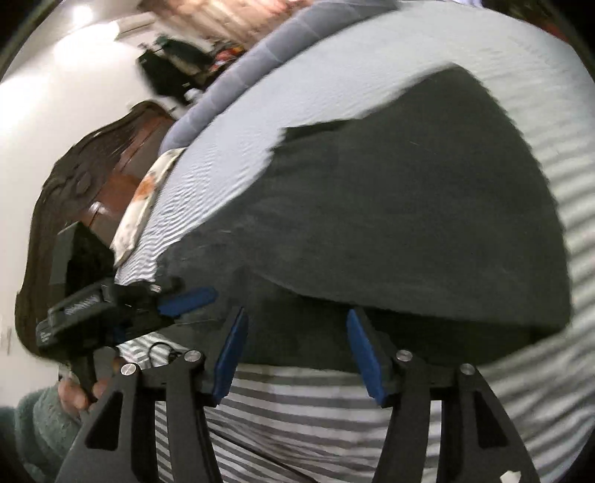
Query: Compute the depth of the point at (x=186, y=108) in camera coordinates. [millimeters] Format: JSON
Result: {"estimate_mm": 1902}
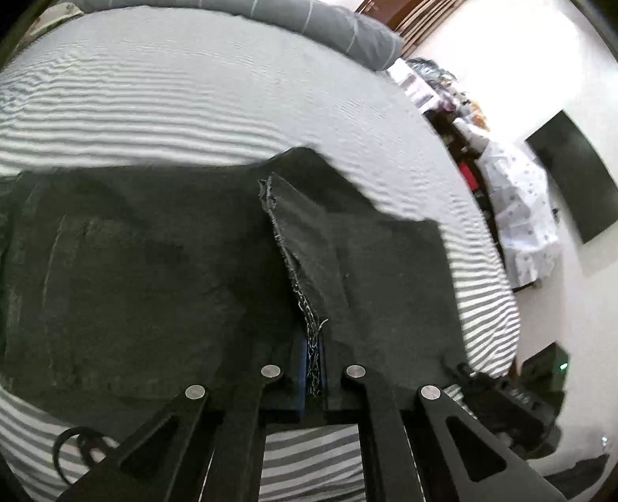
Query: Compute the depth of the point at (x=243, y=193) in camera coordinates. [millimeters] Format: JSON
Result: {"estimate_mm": 199}
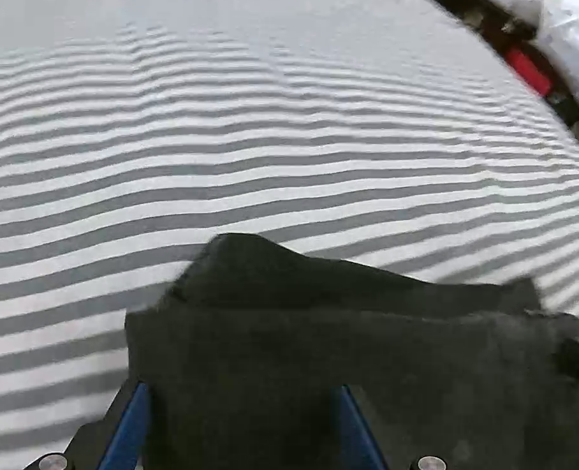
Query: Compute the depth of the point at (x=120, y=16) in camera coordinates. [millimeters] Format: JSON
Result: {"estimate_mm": 334}
